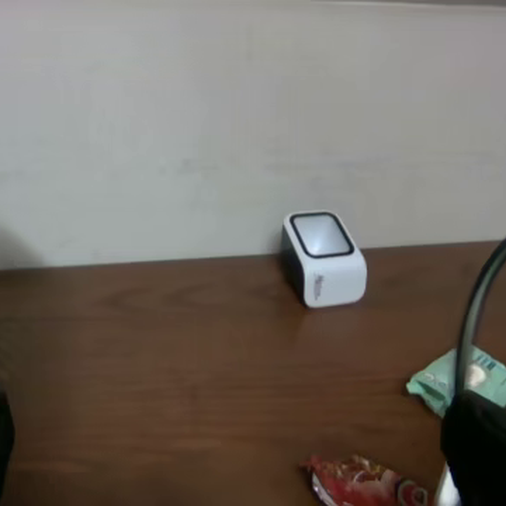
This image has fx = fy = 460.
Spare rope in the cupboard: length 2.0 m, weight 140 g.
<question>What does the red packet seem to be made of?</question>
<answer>It seems to be made of thin, shiny plastic film.</answer>
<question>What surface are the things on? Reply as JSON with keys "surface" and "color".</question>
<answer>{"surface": "wood-grain tabletop", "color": "brown"}</answer>
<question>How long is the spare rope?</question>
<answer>The spare rope is 2.0 m long.</answer>
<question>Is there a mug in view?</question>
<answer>No, there isn't.</answer>
<question>need width of the scanner at x=323, y=259</question>
<answer>11.1 cm wide.</answer>
